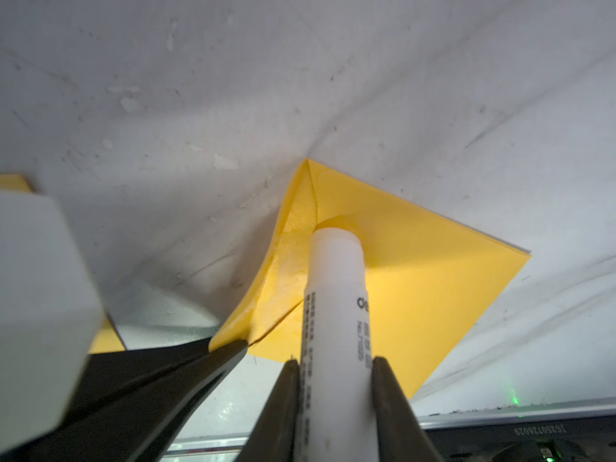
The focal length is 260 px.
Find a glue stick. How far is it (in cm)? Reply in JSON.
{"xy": [337, 295], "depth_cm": 9.1}
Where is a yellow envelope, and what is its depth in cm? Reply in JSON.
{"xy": [428, 287], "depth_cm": 12.9}
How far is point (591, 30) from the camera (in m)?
0.083
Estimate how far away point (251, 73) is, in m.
0.088
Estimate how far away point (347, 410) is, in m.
0.072
